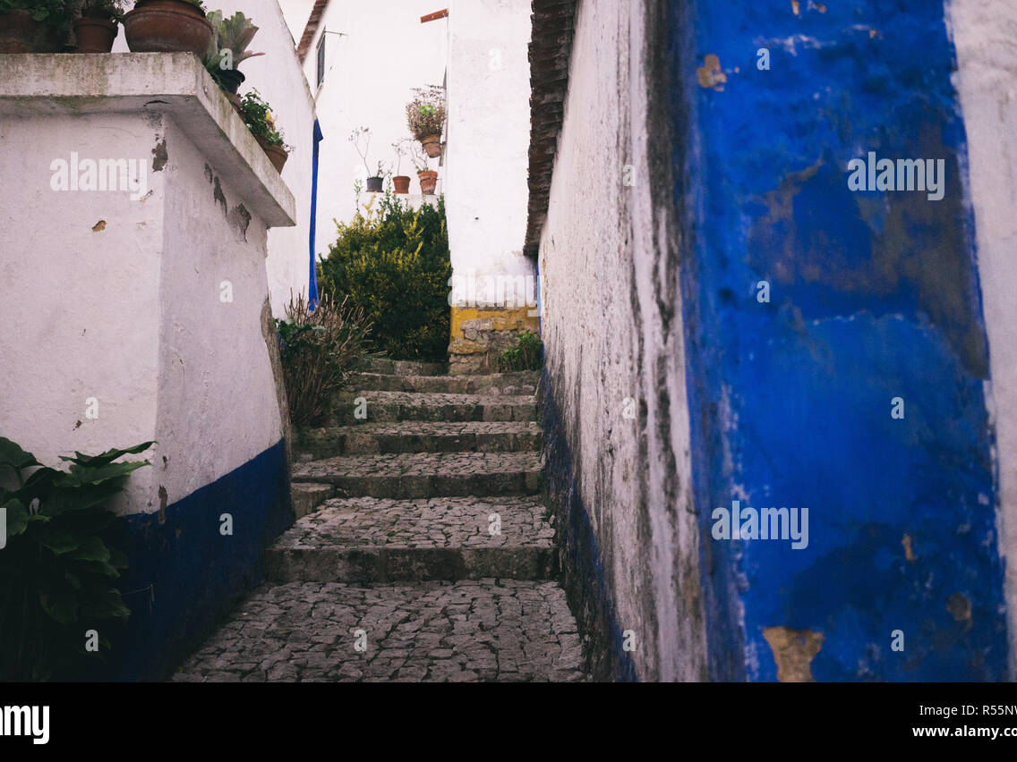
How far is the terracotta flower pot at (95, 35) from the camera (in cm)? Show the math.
Endpoints: (73, 31), (118, 31)
Real size ~ 18.0 cm
Apparent size = 118 - 73 = 45 px
Focal length ~ 680 px
Distance = focal length * real size / apparent size = 680 * 18.0 / 45 = 272.0 cm
